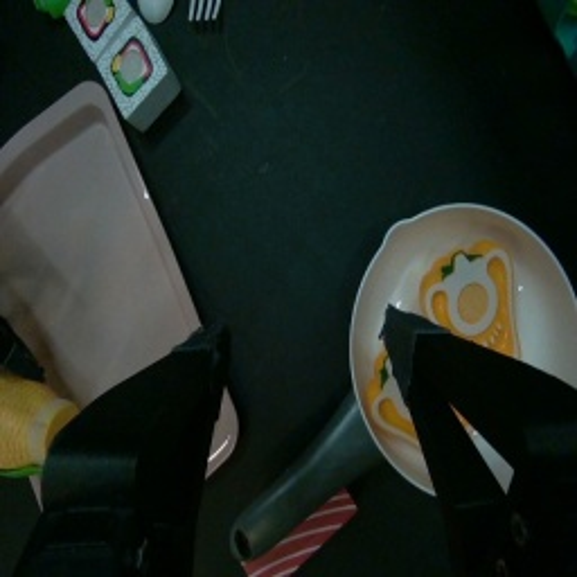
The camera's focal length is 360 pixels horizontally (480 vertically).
Tell me: point (x=294, y=118) or the white pan at (x=524, y=237), which is nearer the camera?
white pan at (x=524, y=237)
Tell me: point (x=43, y=199) or point (x=379, y=95), which is nearer the camera?
point (x=379, y=95)
Tell me: the tray at (x=100, y=226) or point (x=267, y=530), which is nearer the camera?
point (x=267, y=530)
From the camera, how far is point (x=312, y=377), in centimetres? Digits only.
22.2
What's the z-distance of point (x=294, y=560) from the camera, in centimetres? Digits only.
21.1
What is the distance between the camera and point (x=476, y=57), in centimetres? Digits only.
21.0
